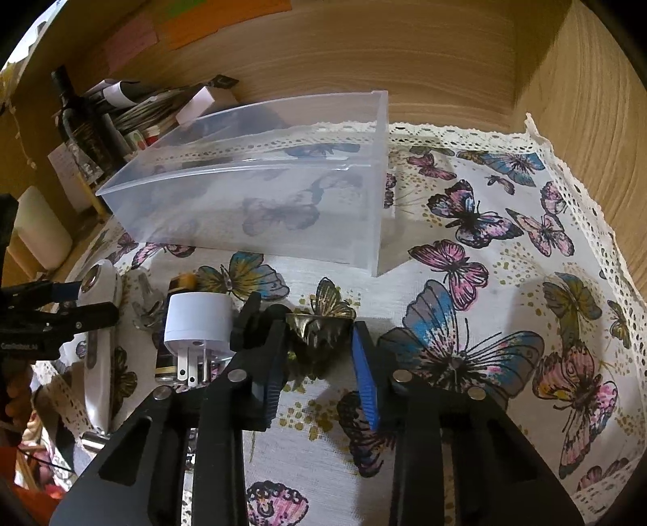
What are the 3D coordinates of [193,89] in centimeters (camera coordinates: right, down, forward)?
(-18.0, -26.1, 26.1)

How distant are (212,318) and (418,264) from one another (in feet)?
0.413

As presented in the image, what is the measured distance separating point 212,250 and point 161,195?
2.39 inches

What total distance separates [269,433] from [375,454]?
51 millimetres

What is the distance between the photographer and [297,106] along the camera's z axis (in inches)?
8.87

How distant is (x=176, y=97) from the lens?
266 millimetres

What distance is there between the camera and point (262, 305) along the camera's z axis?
15.0 cm

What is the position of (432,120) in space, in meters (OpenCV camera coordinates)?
(0.172, -0.222, 0.299)

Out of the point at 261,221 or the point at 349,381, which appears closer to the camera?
the point at 349,381

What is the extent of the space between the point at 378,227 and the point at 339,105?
0.557 ft

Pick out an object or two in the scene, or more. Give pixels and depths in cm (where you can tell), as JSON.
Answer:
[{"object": "white plug adapter", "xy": [198, 324], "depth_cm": 11.1}, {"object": "butterfly cloth", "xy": [526, 283], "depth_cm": 12.0}, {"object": "clear plastic bin", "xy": [258, 202]}]

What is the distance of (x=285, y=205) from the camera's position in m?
0.131

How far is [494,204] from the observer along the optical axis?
0.570ft

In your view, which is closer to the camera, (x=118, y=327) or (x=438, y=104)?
(x=118, y=327)

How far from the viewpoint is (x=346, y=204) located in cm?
11.9

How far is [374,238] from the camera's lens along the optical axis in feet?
0.433

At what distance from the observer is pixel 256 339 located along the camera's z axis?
119mm

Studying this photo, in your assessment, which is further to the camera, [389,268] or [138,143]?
[138,143]
